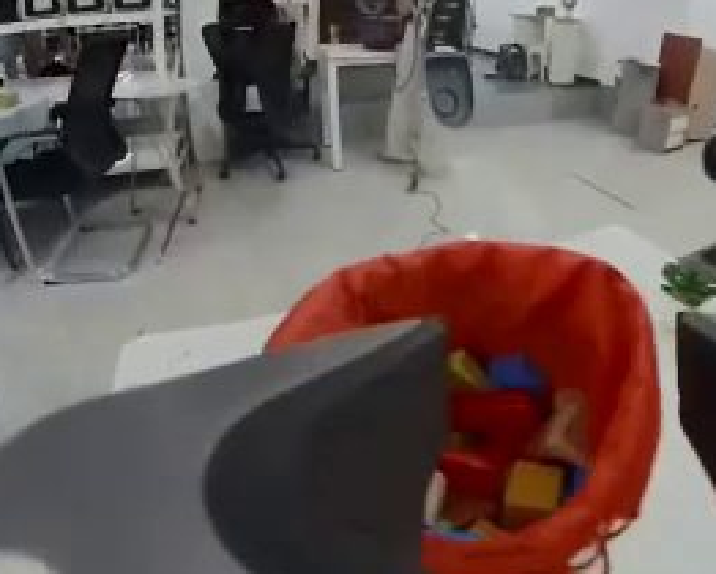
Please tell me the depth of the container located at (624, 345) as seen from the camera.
about 0.6 ft

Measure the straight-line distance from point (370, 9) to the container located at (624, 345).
about 10.0 ft

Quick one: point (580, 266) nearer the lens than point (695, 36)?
yep

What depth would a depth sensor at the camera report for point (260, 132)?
about 8.6 ft

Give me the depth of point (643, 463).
about 0.5 ft

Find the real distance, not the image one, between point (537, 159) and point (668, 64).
about 4.9 ft

